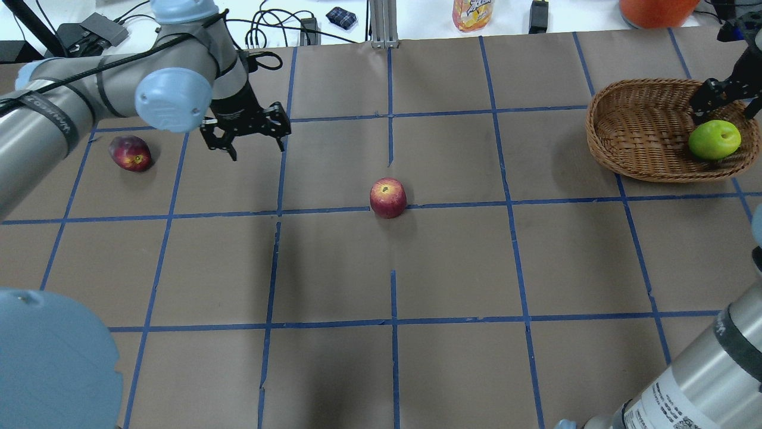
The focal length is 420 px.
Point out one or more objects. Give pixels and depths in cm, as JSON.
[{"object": "orange cylindrical container", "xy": [648, 14], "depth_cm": 110.2}, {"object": "dark blue checkered pouch", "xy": [343, 18], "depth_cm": 120.9}, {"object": "aluminium frame post", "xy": [383, 12], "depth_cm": 96.9}, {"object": "orange juice bottle", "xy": [467, 15], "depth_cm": 115.5}, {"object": "black power adapter", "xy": [539, 16], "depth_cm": 115.7}]
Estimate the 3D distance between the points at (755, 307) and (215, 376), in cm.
77.7
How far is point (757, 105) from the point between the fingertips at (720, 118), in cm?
5.5
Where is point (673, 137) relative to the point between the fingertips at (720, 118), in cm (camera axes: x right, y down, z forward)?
-1.7, 1.6, 10.5
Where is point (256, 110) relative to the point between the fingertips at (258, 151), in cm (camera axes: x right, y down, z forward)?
3.0, -5.2, -10.7
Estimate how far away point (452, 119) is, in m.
0.965
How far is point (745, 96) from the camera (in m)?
0.729
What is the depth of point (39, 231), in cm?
90.9
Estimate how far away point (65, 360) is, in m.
0.235
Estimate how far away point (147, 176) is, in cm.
94.9
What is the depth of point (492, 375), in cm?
74.0
